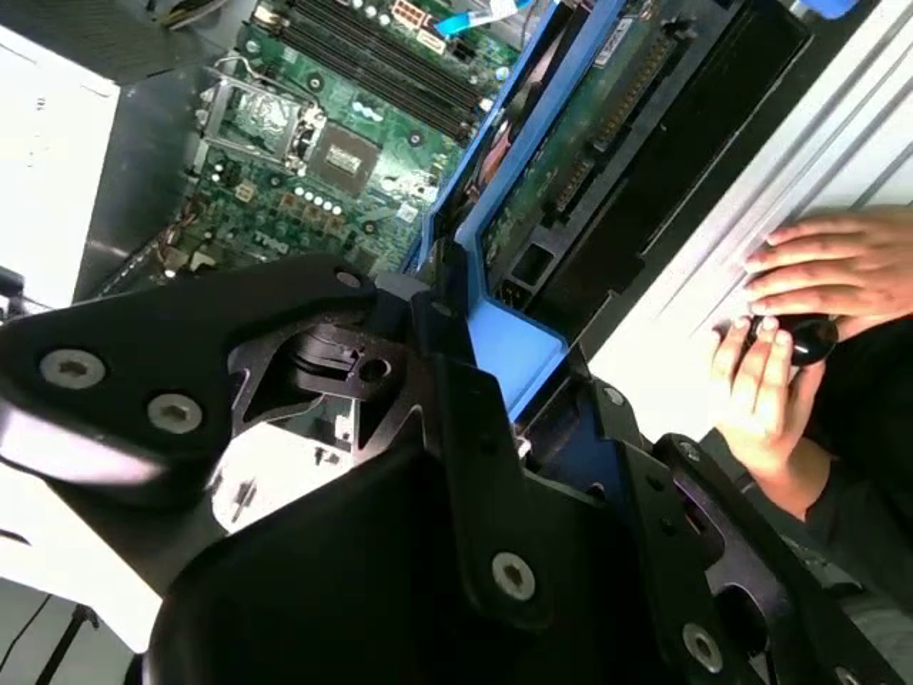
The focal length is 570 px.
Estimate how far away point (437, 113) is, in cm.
38.2
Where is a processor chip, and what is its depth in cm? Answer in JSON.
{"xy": [344, 160], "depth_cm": 39.9}
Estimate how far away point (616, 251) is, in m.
0.132
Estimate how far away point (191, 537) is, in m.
0.067
